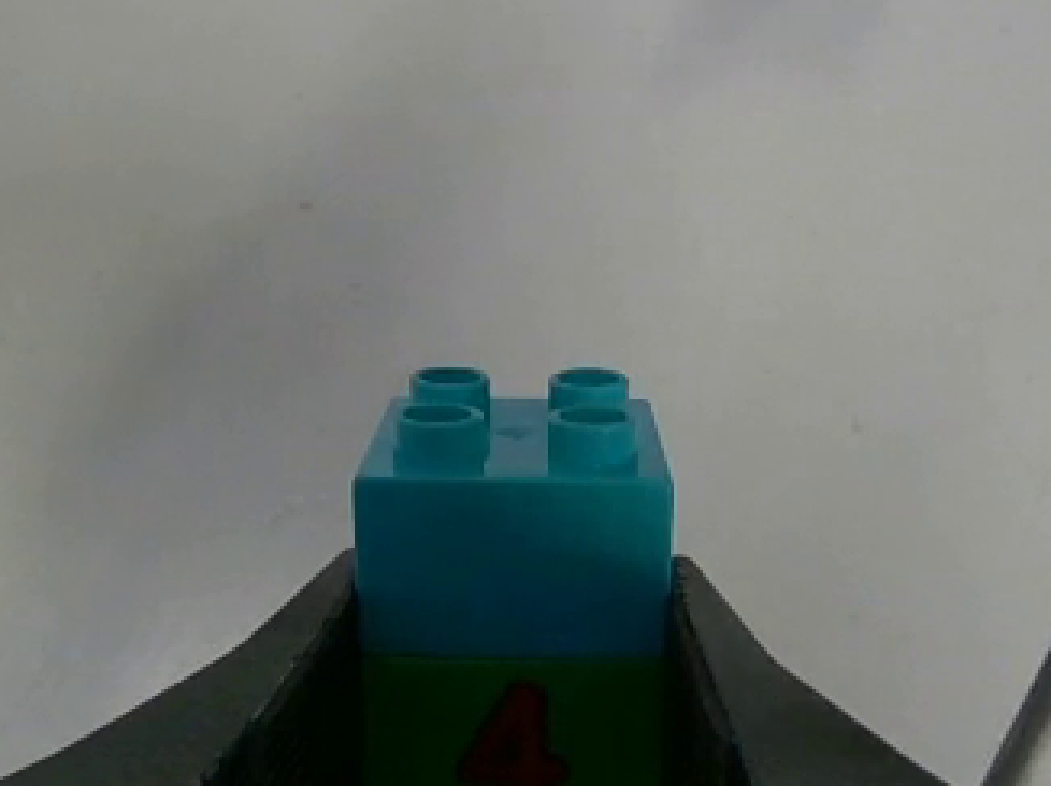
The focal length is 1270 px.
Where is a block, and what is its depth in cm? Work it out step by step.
Location: (514, 520)
Opposite edges: (356, 512), (672, 512)
Span in the image = 672 - 356 = 316 px
True span ≈ 3.1 cm
Distance = focal length × true span / span in the image = 1270 × 3.1 / 316 = 12.5 cm
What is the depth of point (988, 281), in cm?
41.1
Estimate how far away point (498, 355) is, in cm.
33.7
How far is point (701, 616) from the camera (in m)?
0.12
